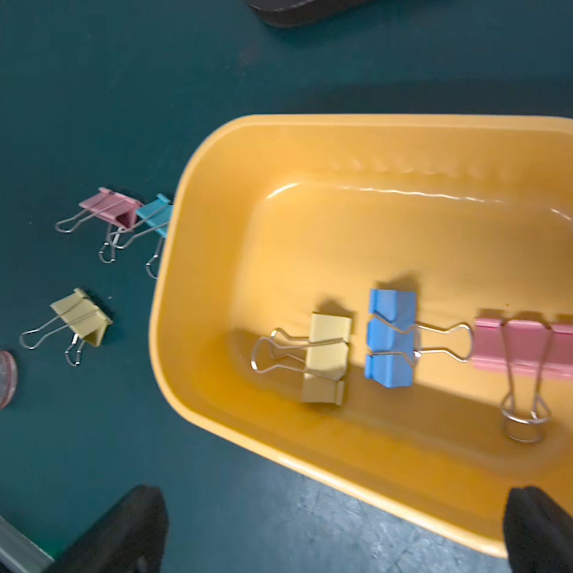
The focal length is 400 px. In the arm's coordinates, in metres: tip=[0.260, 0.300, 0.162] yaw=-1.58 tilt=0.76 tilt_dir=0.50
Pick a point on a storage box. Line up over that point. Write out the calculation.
Storage box: pixel (424, 123)
Spot straight below the gripper: (434, 426)
Offset right in the picture ~ 0.013 m, ignoring height (the point only appears left of the landing spot because of the viewpoint)
Offset up in the picture ~ 0.137 m
Picture right, in the arm's axes = (cos(yaw), sin(yaw)) = (cos(-1.58), sin(-1.58)) = (-0.009, -1.000)
Picture up, in the arm's axes = (-sin(yaw), cos(yaw)) = (1.000, -0.009)
Move = offset right * picture right + offset up * picture up = 0.013 * (-0.009, -1.000) + 0.137 * (1.000, -0.009) = (0.137, -0.014) m
Target = tip + move = (0.260, 0.300) + (0.137, -0.014) = (0.397, 0.286) m
Length of the move = sqrt(0.137**2 + (-0.014)**2) = 0.138 m
Lined up already (within 0.02 m)? 0.138 >= 0.02, so no
